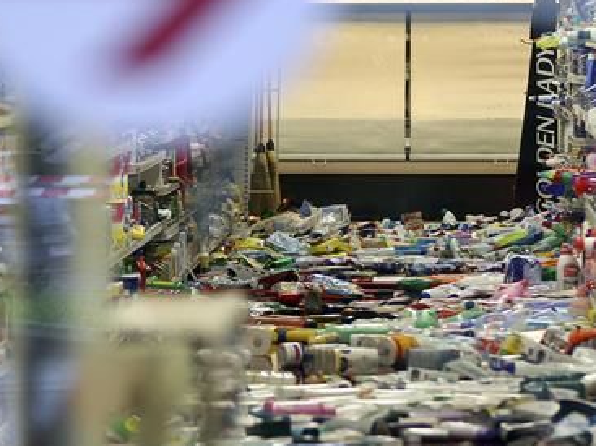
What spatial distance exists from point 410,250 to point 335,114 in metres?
6.31

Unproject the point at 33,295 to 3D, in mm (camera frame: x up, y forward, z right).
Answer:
(-113, 5695, -410)

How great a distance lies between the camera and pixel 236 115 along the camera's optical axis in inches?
312

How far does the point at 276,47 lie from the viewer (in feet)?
21.0

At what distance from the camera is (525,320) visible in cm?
1622

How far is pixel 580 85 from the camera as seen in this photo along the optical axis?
2187cm

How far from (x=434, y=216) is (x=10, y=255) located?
979 inches

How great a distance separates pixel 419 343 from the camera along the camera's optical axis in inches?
549

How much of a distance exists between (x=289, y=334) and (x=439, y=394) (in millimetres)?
3603

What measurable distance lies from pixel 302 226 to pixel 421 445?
54.5 ft

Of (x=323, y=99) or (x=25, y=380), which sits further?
(x=323, y=99)

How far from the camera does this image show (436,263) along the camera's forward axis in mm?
23428

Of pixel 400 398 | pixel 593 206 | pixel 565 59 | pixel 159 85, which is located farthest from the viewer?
pixel 565 59

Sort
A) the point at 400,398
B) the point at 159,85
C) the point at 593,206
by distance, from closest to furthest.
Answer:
the point at 159,85 < the point at 400,398 < the point at 593,206

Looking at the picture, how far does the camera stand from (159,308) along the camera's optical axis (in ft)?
23.4

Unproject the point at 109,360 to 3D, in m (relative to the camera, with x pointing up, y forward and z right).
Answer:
(-0.22, 5.77, -0.30)

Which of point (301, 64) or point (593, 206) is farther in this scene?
point (593, 206)

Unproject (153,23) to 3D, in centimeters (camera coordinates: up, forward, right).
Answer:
(33, 602, -24)

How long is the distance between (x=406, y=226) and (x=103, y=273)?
22.4 metres

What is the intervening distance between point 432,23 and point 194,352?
2520 cm

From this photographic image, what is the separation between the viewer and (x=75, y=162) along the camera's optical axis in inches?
233

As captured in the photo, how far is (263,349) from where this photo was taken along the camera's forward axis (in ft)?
46.8

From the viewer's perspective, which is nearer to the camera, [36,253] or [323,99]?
[36,253]
